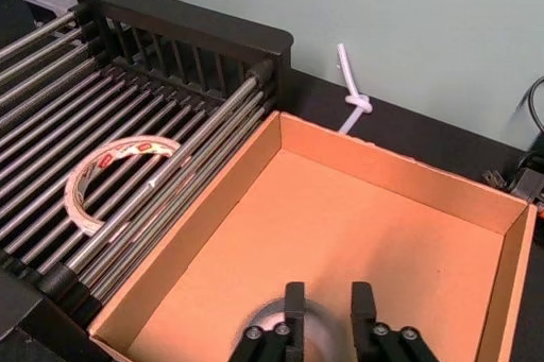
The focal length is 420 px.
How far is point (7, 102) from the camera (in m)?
0.340
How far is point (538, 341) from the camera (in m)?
0.251
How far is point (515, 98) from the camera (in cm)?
33.9
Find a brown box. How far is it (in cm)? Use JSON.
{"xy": [315, 206], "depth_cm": 31.6}
